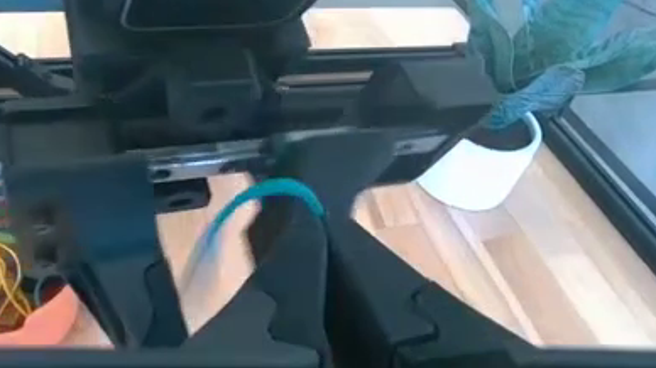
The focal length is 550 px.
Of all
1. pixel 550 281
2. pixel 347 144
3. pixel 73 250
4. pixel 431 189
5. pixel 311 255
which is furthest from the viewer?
pixel 431 189

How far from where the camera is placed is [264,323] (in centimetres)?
6.5

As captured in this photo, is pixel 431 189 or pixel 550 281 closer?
pixel 550 281

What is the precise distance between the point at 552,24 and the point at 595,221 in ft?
0.656

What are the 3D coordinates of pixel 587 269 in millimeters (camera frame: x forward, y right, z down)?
(516, 225, 74)

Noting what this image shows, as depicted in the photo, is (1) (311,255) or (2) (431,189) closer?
(1) (311,255)

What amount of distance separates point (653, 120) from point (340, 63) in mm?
2237

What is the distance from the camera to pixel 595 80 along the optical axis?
1.457 ft

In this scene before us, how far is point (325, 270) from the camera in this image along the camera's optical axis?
86mm

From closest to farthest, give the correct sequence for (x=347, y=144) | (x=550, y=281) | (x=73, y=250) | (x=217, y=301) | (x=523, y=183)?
(x=73, y=250) < (x=347, y=144) < (x=217, y=301) < (x=550, y=281) < (x=523, y=183)

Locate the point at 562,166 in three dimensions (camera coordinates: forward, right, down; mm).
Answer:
(610, 242, -19)

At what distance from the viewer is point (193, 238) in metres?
0.440

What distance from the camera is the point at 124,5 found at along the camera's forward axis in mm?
114

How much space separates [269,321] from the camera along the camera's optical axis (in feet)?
0.214

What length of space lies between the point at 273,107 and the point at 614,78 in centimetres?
36.8

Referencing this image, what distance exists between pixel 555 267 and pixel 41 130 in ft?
1.559

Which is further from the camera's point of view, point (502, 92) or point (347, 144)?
point (502, 92)

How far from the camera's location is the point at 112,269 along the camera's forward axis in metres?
0.124

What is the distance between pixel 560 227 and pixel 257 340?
0.534m

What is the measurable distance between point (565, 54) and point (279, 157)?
391 millimetres

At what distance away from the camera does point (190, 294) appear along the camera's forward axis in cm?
40.4

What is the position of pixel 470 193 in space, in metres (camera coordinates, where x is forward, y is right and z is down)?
(0.519, 0.127, 0.008)

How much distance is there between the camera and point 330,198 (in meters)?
0.146
